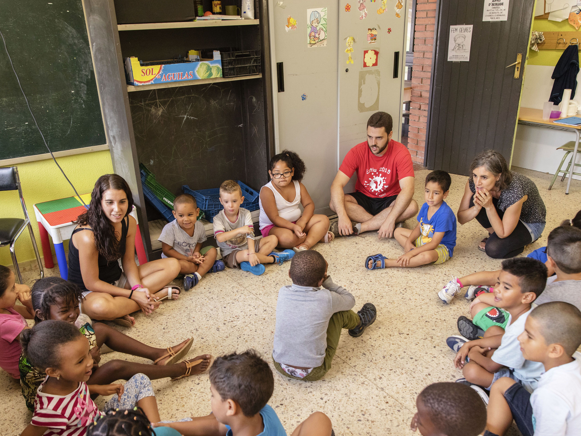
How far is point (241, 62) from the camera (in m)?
3.348
